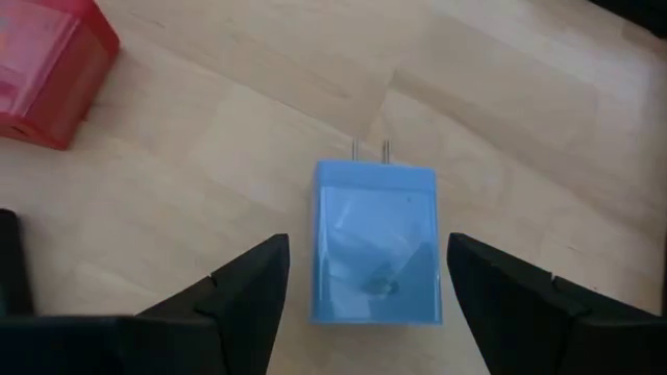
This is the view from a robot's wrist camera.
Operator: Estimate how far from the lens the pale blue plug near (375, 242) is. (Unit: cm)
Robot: Its depth is about 11.6 centimetres.
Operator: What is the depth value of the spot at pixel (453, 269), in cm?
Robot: Looks like 10.1 centimetres.
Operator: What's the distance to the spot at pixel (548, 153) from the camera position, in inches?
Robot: 6.6 inches.
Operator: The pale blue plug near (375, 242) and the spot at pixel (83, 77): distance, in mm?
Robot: Estimated: 130 millimetres.
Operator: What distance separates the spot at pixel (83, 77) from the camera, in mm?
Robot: 132 millimetres, roughly.
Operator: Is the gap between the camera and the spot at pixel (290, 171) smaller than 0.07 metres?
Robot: no
